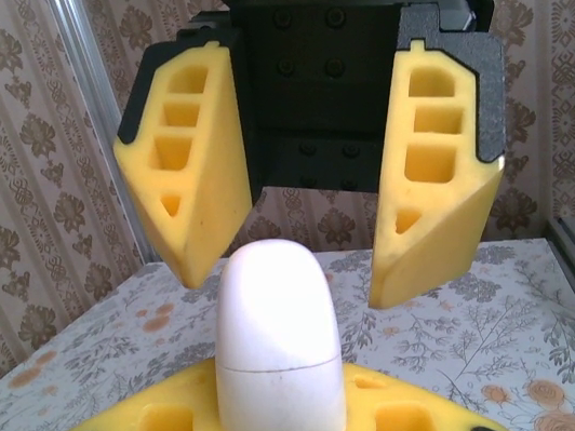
What's the distance to the point at column 270, row 282 from the camera position?
Answer: 2.6 inches from the camera.
Which of these is closer to the viewer: the point at column 135, row 220 or the point at column 59, row 140?
Answer: The point at column 59, row 140 is nearer.
Estimate how far from the lens the point at column 484, row 161 is.
Answer: Somewhere near 3.5 inches.
i need the depth for the point at column 510, row 394
Answer: The camera is 14.1 inches from the point at column 510, row 394.
What is the distance between the camera and the point at column 158, row 404?
Answer: The point at column 158, row 404 sits about 2.8 inches away.
